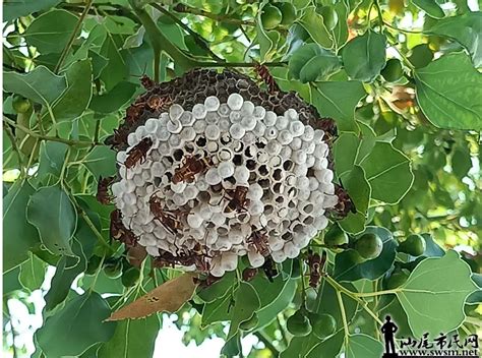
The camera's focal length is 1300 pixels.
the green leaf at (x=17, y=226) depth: 734 millimetres
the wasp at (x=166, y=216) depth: 690 millimetres
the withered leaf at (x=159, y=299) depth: 739 millimetres
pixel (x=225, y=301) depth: 800 millimetres
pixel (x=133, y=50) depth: 848 millimetres
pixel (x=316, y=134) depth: 703 millimetres
